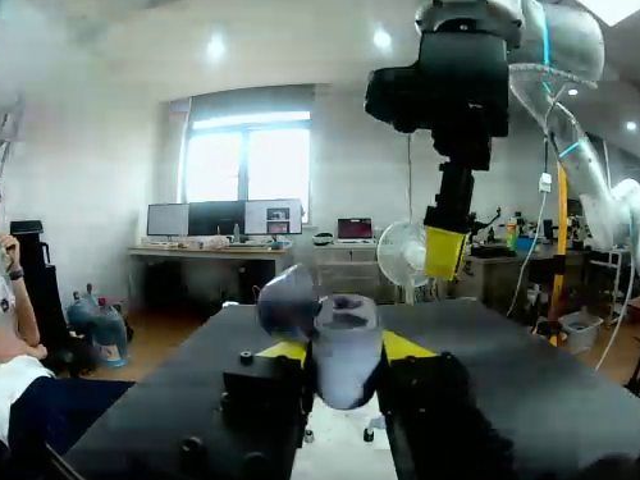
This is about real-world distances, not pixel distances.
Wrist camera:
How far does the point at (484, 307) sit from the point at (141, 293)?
3.12 meters
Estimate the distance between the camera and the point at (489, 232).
2.35 meters
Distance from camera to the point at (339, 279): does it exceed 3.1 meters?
Nope
